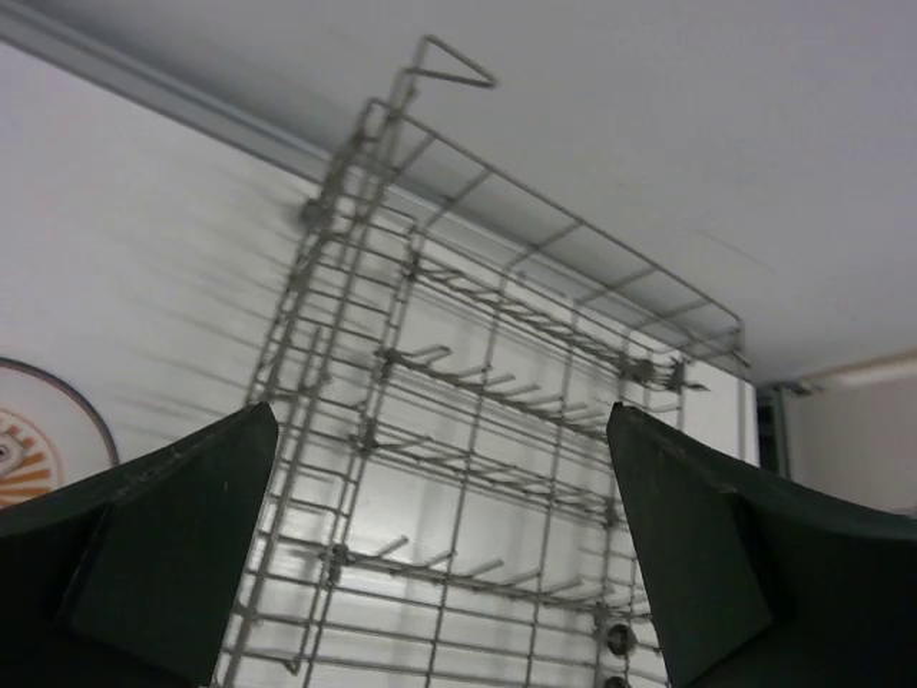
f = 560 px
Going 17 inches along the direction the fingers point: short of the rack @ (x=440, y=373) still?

no

